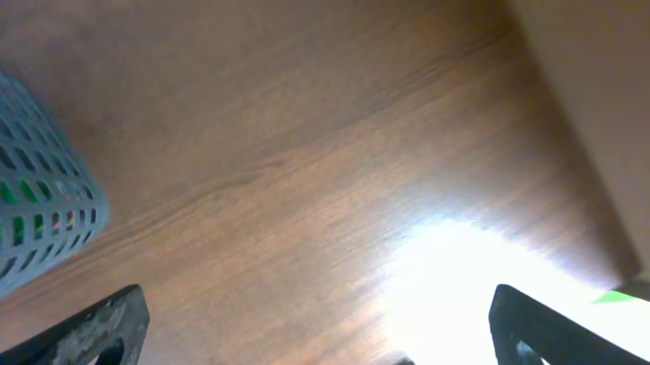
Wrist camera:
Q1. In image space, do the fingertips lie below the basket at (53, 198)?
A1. yes

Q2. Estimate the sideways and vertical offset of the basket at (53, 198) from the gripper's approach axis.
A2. 24.6 cm left, 6.6 cm down

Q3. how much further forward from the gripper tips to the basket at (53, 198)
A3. ~19.0 cm

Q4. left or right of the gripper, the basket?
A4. left

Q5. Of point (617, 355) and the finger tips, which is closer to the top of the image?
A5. the finger tips

